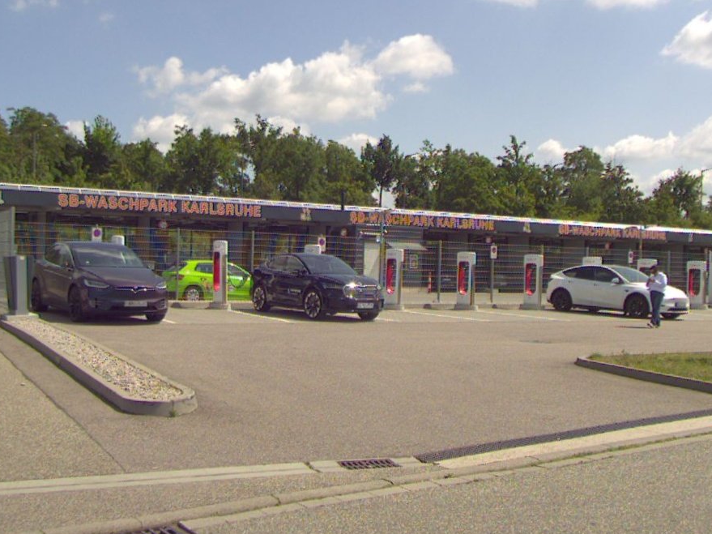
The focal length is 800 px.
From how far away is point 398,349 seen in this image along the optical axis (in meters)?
13.2

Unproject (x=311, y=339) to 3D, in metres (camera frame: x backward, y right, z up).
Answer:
(-14.01, -0.81, -1.21)

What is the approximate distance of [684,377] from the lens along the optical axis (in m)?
11.5

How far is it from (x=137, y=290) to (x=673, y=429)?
1115cm

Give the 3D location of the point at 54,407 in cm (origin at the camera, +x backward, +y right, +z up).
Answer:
(-757, -296, -133)

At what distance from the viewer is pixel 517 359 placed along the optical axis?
41.5 feet

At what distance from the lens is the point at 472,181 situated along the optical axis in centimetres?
7944

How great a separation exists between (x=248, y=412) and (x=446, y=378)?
3.41 meters

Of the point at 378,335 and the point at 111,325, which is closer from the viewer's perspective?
the point at 111,325

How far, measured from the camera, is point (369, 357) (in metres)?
12.0

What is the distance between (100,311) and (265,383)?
9078mm

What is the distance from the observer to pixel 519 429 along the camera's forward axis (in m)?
7.94

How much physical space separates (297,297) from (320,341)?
633 cm

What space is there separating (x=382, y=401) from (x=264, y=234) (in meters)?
56.2

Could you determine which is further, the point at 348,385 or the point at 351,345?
the point at 351,345

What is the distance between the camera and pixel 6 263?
1443cm

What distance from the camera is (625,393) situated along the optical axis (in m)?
10.4

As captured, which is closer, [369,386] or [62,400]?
[62,400]

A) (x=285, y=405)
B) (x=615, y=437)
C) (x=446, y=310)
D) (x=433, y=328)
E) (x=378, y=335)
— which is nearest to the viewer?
(x=615, y=437)

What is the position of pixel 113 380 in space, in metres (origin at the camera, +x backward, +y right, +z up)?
(-8.41, -2.63, -1.18)

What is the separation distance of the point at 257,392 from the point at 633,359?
255 inches

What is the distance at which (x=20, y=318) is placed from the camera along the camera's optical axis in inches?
541

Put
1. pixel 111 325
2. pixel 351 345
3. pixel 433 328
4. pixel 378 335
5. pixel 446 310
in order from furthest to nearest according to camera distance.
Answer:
pixel 446 310
pixel 433 328
pixel 378 335
pixel 111 325
pixel 351 345
